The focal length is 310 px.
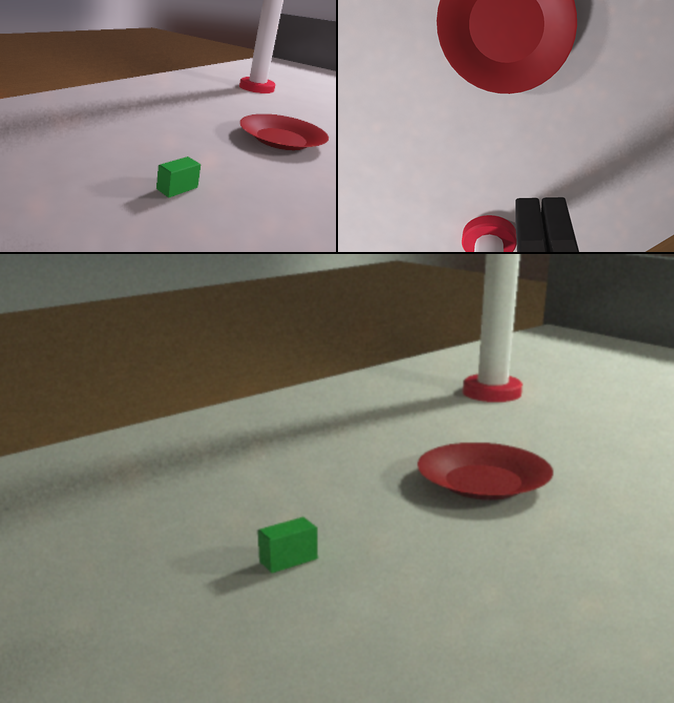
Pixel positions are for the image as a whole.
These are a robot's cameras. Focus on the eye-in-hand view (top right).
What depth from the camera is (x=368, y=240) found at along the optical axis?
0.525 metres

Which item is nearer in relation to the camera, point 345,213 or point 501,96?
point 501,96

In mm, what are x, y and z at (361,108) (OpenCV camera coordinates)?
(-187, -22, 403)

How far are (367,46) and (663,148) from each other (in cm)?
41.3

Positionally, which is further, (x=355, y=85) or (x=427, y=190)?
(x=427, y=190)

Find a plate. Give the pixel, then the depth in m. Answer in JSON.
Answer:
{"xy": [506, 41], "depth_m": 0.359}

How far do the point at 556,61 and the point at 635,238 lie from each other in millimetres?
358

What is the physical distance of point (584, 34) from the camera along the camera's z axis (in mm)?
360

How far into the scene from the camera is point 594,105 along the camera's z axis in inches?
15.98

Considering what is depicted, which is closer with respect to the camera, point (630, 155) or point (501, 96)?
point (501, 96)

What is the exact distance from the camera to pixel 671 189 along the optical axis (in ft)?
1.575

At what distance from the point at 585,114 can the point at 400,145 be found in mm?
255

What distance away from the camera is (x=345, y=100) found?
1.301ft

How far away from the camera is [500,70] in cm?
37.1

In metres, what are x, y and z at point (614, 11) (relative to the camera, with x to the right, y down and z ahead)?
(0.121, -0.128, 0.348)

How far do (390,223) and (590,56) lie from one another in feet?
1.310

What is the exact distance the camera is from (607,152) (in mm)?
443

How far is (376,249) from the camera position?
1.756ft
